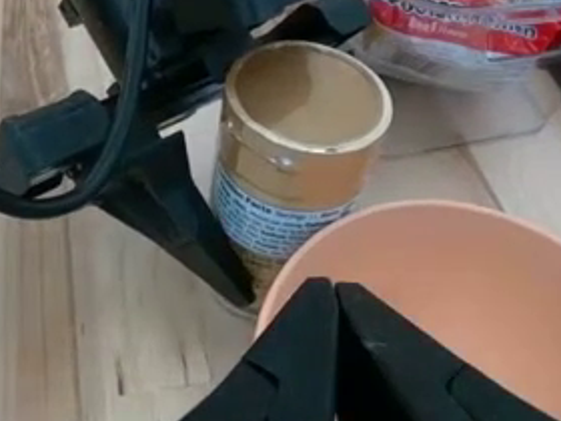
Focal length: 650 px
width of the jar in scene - 5 centimeters
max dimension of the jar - 9 centimeters
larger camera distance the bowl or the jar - The bowl
